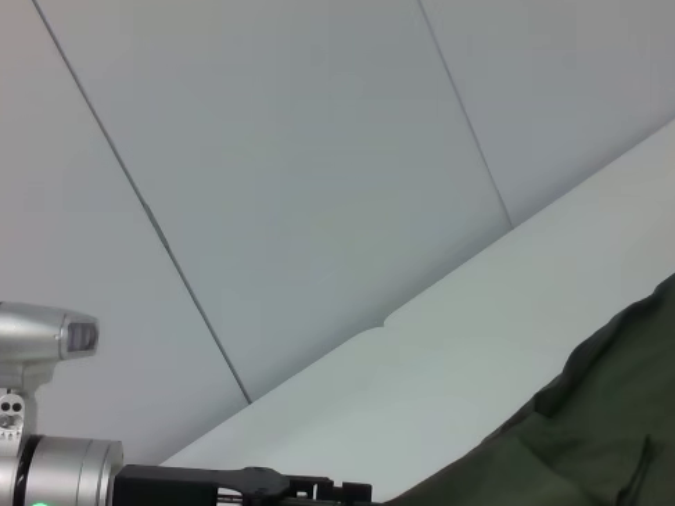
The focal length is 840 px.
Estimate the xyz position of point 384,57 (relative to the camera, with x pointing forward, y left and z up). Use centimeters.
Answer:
(94.1, -5.2, 21.6)

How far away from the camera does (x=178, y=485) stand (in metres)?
0.46

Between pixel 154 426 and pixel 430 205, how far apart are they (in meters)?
0.40

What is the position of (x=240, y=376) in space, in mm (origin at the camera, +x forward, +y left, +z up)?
(878, 102, -130)

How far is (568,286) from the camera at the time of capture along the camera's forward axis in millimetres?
761

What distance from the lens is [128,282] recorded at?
2.692 ft

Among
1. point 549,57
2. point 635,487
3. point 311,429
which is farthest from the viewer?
point 549,57

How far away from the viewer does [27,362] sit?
1.499ft

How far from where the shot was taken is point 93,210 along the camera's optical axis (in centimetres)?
80.3

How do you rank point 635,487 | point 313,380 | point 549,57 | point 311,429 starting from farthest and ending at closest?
point 549,57
point 313,380
point 311,429
point 635,487

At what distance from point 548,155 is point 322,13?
1.122 feet

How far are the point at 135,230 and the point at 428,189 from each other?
1.135ft

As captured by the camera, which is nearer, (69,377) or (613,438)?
(613,438)

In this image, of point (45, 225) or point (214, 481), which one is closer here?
point (214, 481)

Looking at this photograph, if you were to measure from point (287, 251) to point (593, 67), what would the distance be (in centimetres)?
47.1

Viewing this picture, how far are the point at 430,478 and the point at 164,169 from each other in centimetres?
44.3

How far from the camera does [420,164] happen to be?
3.182 feet

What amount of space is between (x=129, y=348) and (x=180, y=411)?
85 mm

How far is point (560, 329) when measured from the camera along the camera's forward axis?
0.69m

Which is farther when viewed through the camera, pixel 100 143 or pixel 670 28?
pixel 670 28

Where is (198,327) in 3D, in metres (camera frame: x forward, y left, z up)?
(0.855, 0.142, -0.077)

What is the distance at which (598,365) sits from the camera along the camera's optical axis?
1.947 ft

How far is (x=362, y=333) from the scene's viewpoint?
904mm
